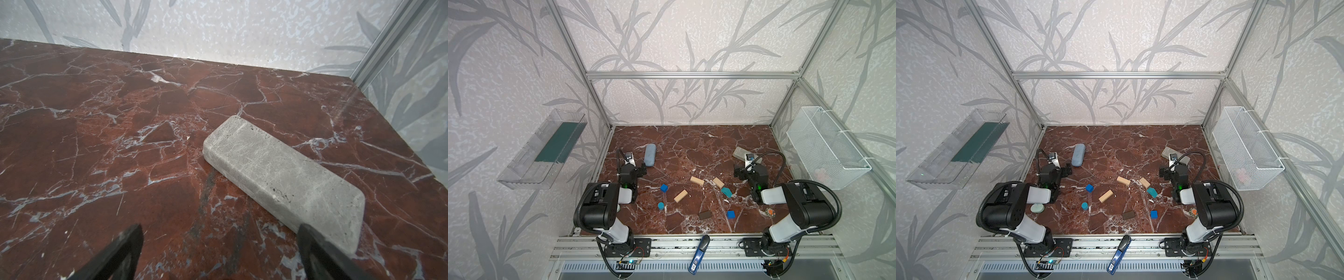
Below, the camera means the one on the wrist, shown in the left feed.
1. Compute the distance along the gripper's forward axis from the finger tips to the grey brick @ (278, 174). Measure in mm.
65 millimetres.
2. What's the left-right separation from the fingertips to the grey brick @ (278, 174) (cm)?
6.3 centimetres to the right.
